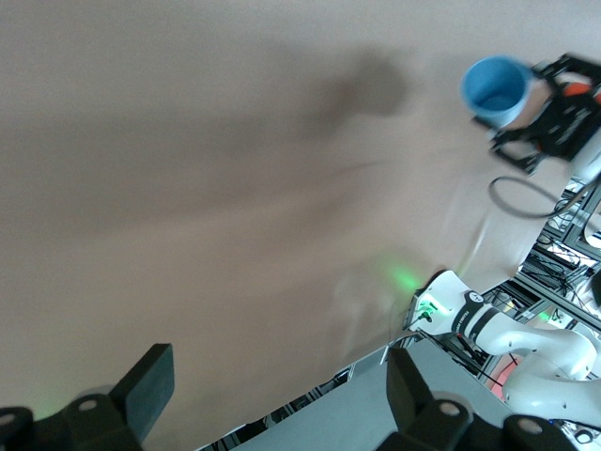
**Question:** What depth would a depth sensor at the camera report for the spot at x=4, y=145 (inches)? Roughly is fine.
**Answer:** 13 in

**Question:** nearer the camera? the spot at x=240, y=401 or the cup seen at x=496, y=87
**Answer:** the cup seen at x=496, y=87

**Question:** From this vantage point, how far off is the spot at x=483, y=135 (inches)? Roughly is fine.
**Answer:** 32 in

